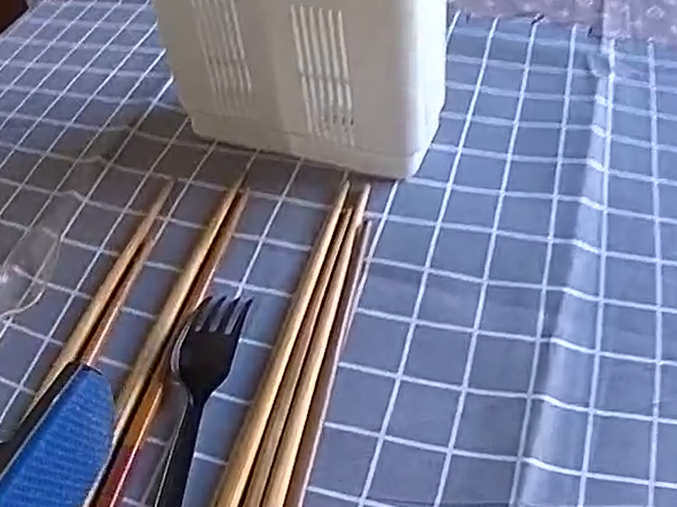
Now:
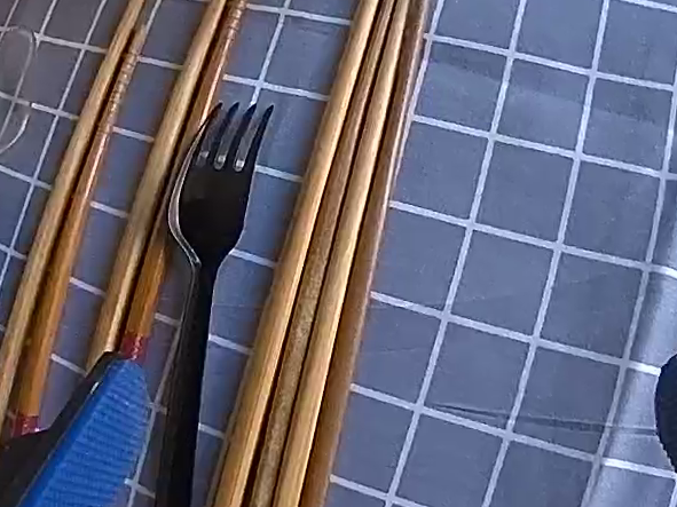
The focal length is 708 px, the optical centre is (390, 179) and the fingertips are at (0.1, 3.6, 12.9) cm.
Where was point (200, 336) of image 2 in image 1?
[186, 453]
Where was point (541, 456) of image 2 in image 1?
out of view
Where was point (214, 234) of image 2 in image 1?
[203, 379]
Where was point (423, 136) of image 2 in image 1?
[363, 321]
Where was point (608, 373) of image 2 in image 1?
[507, 467]
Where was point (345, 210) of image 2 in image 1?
[307, 364]
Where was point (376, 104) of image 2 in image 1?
[330, 297]
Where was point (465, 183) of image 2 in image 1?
[394, 350]
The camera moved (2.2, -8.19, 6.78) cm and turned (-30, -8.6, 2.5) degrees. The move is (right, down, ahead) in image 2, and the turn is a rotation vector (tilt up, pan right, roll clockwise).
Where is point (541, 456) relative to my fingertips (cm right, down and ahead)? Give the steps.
In image 1: out of view, so can't triangulate
Depth by eye ≈ 18.0 cm
Right of the camera ≈ 4.1 cm
Down from the camera ≈ 7.6 cm
Offset = (right, down, depth) - fingertips = (4.1, 7.6, 18.0) - (0.1, 3.6, 12.9) = (4.0, 4.0, 5.1) cm
Would the fingertips close on that exact spot? no
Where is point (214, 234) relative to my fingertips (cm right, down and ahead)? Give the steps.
In image 1: (203, 379)
Lens distortion: significant, but it mostly cancels in the depth
Corrected for the turn = (203, 379) rotated by (30, 8.6, -2.5) degrees = (317, 4)
Parallax in y = 4 - 234 = -230 px
Pixels from centre = 4 - 179 = -175 px
Depth = (focal length * move down - pixels from centre * move ahead) / parallax = (708 * (-8.19) - (-175) * 6.78) / (-230) = (-5798.52 - (-1186.5)) / (-230) = -4612.02 / (-230) = 20.1 cm
Right of the camera = (x - centre x) * depth / focal length = (214 - 390) * 20.1 / 708 = -5.0 cm
Down from the camera = (y - centre y) * depth / focal length = (234 - 179) * 20.1 / 708 = 1.6 cm
Offset = (right, down, depth) - fingertips = (-5.0, 1.6, 20.1) - (0.1, 3.6, 12.9) = (-5.1, -2.0, 7.2) cm
Would the fingertips close on that exact spot? no
